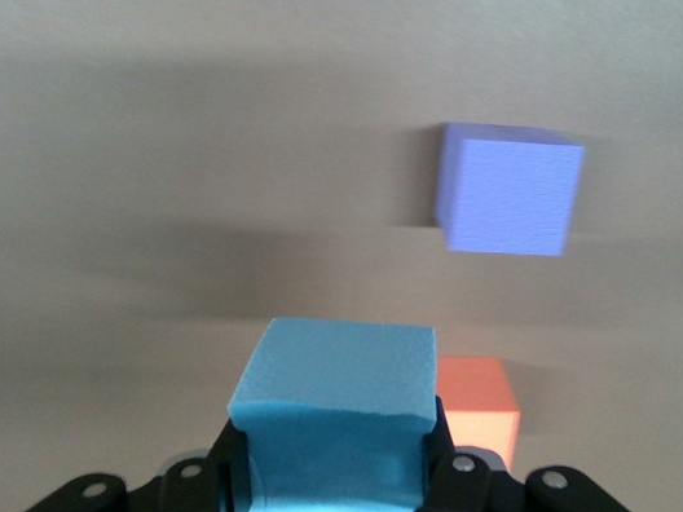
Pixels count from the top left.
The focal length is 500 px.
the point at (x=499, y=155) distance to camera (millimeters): 237
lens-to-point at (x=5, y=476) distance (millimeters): 422
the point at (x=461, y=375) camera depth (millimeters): 340
